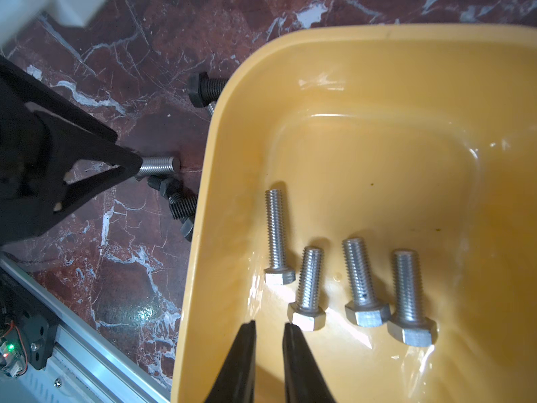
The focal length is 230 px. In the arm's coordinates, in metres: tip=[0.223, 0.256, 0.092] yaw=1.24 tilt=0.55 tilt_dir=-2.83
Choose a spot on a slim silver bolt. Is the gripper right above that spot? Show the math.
Slim silver bolt: at (279, 274)
Going straight down, the gripper lands at: (302, 278)
Error right in the picture ≈ -0.015 m
Error up in the picture ≈ 0.003 m
Picture right, in the arm's axes = (cos(yaw), sin(yaw)) = (cos(1.24), sin(1.24)) = (0.325, 0.946)
Picture up, in the arm's axes = (-sin(yaw), cos(yaw)) = (-0.946, 0.325)
Move = error right * picture right + error up * picture up = -0.015 * (0.325, 0.946) + 0.003 * (-0.946, 0.325) = (-0.008, -0.013) m
New position = tip + move = (0.223, 0.256) + (-0.008, -0.013) = (0.215, 0.243) m
Length of the move = sqrt((-0.008)^2 + (-0.013)^2) = 0.015 m
Lined up (within 0.02 m)? 0.015 < 0.02, so yes
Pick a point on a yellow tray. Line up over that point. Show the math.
Yellow tray: at (422, 135)
Going straight down, the gripper lands at: (302, 278)
Error right in the picture ≈ 0.073 m
Error up in the picture ≈ 0.090 m
Picture right, in the arm's axes = (cos(yaw), sin(yaw)) = (cos(1.24), sin(1.24)) = (0.325, 0.946)
Picture up, in the arm's axes = (-sin(yaw), cos(yaw)) = (-0.946, 0.325)
Move = error right * picture right + error up * picture up = 0.073 * (0.325, 0.946) + 0.090 * (-0.946, 0.325) = (-0.061, 0.098) m
New position = tip + move = (0.223, 0.256) + (-0.061, 0.098) = (0.162, 0.354) m
Length of the move = sqrt((-0.061)^2 + 0.098^2) = 0.115 m
Lined up to begin with (within 0.02 m)? 0.115 >= 0.02, so no
